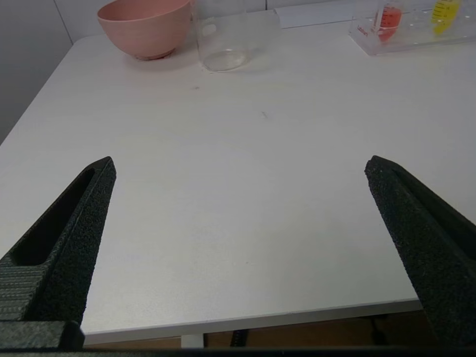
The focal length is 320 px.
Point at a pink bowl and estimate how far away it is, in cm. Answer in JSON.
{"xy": [144, 24], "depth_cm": 45.2}
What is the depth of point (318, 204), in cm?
26.8
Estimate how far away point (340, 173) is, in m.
0.289
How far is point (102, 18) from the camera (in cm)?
48.8
